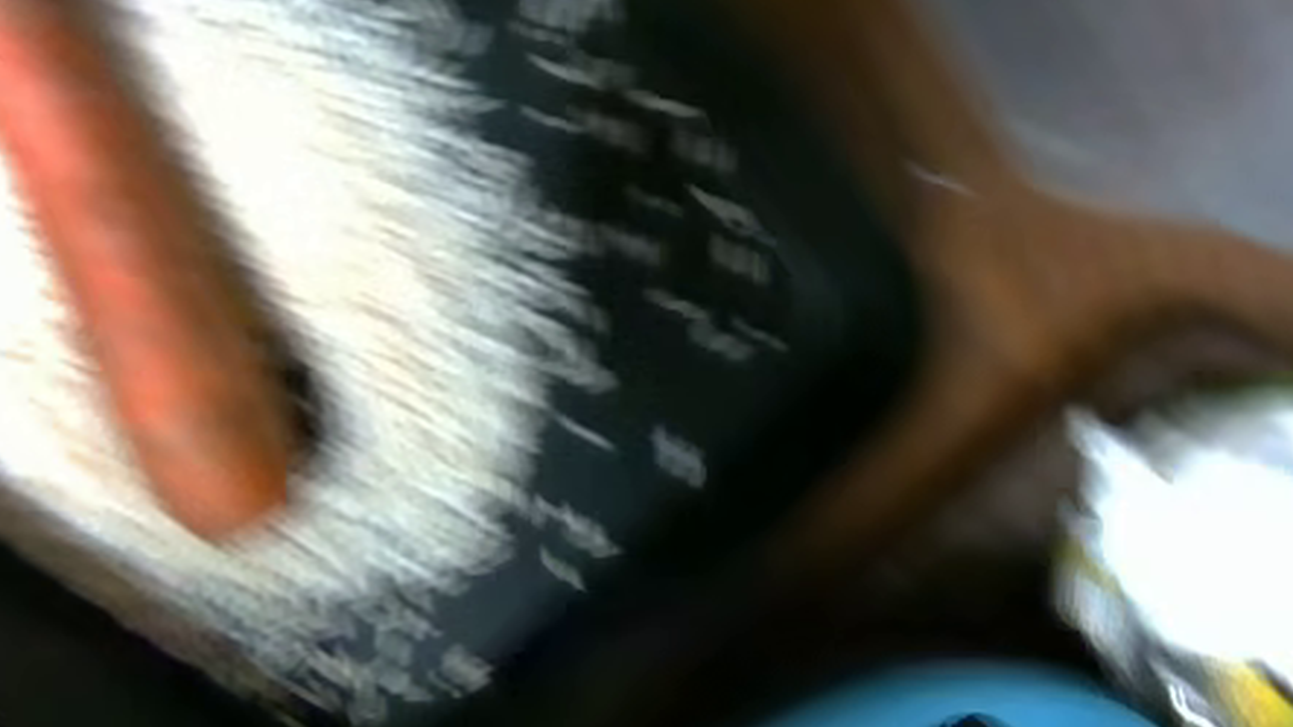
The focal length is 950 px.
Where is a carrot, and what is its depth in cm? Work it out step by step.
Position in the image: (106, 185)
Edge pixels: (36, 229), (177, 163)
Span in pixels = sqrt((177 - 36)^2 + (229 - 163)^2) = 156 px
Real span: about 2.6 cm
Distance = focal length * real span / span in pixels = 950 * 2.6 / 156 = 15.8 cm
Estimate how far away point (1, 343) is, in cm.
18.3
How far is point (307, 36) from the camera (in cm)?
18.2
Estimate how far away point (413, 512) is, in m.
0.215
